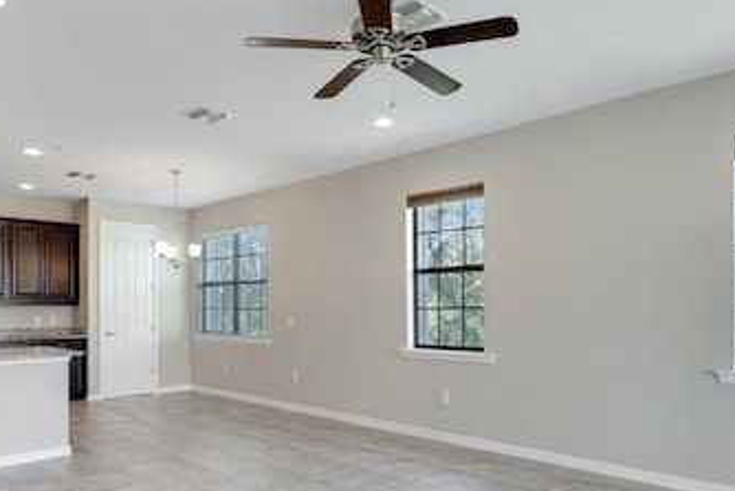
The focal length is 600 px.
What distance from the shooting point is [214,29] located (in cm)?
333

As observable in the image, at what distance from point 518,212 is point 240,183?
143 inches

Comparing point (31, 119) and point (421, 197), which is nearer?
point (31, 119)

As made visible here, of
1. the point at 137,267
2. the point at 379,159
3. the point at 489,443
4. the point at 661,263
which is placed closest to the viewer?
the point at 661,263

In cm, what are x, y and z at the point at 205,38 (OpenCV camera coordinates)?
(-90, -112, 343)

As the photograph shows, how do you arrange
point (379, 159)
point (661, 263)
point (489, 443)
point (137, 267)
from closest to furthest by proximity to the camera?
point (661, 263), point (489, 443), point (379, 159), point (137, 267)

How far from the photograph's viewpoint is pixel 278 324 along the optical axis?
736 centimetres

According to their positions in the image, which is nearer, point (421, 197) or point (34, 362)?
point (34, 362)

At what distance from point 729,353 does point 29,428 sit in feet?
17.3

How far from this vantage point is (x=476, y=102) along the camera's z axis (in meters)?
4.54

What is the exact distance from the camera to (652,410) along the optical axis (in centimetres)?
412

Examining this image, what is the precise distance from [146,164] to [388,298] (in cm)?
288

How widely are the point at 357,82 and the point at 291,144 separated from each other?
5.36 ft

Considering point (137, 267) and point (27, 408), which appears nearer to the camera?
point (27, 408)

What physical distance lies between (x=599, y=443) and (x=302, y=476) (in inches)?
88.0

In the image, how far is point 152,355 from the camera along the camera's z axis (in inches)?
334

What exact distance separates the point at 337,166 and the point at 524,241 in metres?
2.35

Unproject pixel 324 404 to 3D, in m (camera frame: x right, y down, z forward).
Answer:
(-0.49, 1.82, 6.63)

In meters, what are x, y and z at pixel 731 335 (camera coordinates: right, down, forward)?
(2.35, 0.60, 3.85)

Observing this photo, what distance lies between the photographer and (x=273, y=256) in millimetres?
7508

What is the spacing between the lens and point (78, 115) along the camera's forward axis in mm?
4731

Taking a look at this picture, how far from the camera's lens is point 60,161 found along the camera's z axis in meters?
6.14

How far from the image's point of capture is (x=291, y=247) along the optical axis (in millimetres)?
7252
